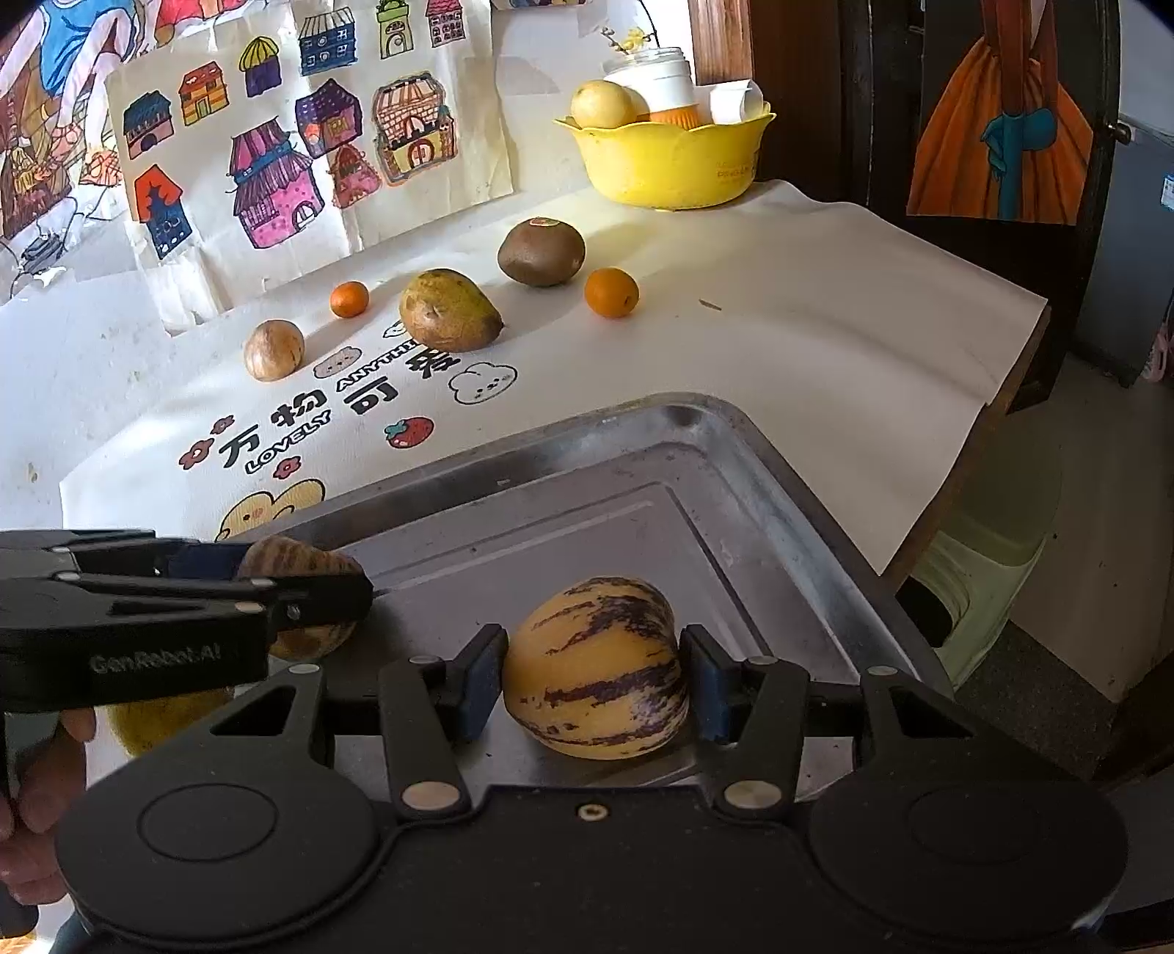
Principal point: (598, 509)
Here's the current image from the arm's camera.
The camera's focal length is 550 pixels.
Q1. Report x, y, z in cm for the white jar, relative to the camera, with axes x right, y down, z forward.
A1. (5.8, -38.6, 37.7)

